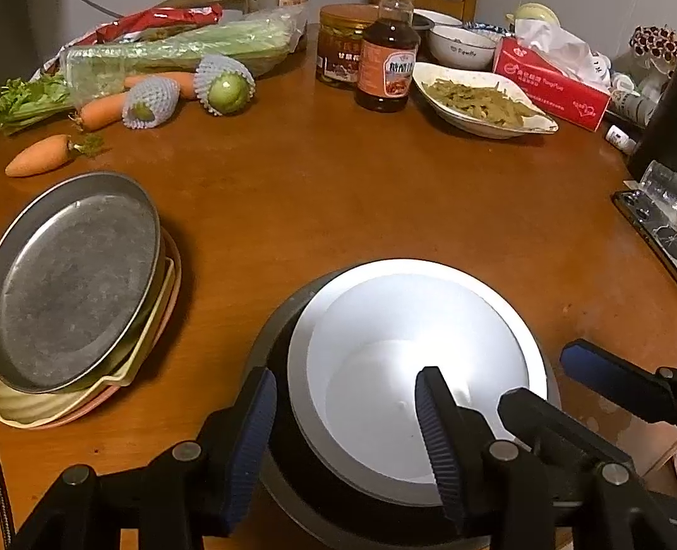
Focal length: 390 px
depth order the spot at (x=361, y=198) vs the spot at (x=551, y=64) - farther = The spot at (x=551, y=64)
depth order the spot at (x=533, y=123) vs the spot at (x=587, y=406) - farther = The spot at (x=533, y=123)
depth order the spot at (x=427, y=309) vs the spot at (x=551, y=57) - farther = The spot at (x=551, y=57)
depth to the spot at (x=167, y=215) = 27.5cm
